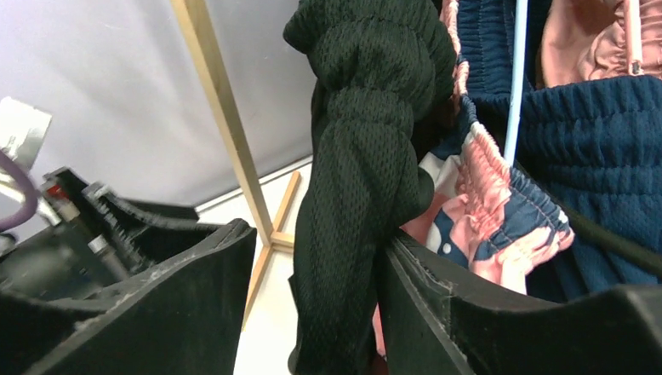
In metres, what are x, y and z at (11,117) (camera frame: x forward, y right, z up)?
(0.194, -0.177, 0.039)

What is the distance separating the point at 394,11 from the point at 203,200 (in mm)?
587

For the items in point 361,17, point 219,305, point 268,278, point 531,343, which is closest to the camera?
point 531,343

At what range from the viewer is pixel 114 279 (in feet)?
0.74

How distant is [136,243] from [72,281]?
47 millimetres

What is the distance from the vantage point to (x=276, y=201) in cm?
63.1

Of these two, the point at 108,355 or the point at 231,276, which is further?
the point at 231,276

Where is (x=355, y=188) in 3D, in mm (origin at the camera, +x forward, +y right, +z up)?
(104, 7, 0)

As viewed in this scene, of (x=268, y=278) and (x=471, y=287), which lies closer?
(x=471, y=287)

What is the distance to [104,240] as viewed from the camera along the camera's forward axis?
22.2 centimetres

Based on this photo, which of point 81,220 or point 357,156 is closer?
point 357,156

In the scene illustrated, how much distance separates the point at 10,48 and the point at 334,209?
41.4 cm

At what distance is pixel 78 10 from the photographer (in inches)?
13.41

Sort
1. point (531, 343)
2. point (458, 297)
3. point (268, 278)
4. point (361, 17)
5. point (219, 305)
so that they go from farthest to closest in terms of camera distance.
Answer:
point (268, 278), point (361, 17), point (219, 305), point (458, 297), point (531, 343)

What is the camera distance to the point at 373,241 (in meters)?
0.11

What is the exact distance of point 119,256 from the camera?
22.5 centimetres

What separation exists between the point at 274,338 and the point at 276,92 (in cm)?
35.1

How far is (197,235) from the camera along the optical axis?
256 mm

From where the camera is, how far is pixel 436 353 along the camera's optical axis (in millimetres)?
73

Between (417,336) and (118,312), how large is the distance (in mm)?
64

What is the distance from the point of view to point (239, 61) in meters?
0.47

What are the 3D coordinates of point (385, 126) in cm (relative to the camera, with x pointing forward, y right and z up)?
(11.1, 1.6, 1.8)

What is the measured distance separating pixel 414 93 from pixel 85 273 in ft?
0.73
